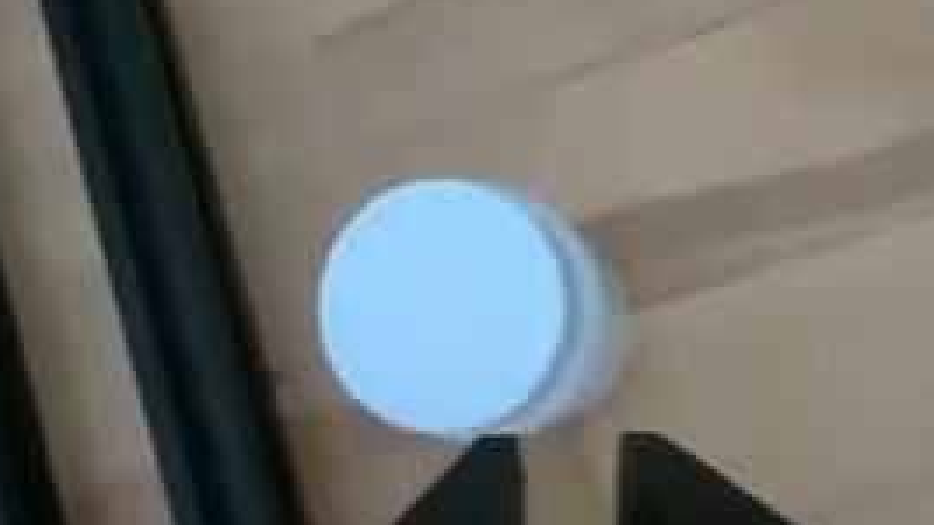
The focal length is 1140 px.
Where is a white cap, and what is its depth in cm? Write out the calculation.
Position in the image: (460, 320)
Opposite edges: (320, 323), (598, 292)
Apparent size = sqrt((598 - 320)^2 + (323 - 292)^2) = 280 px
Real size: about 4.2 cm
Depth = focal length * real size / apparent size = 1140 * 4.2 / 280 = 17.1 cm
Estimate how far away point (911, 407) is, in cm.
21.0
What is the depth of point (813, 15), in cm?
21.9
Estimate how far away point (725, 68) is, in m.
0.223
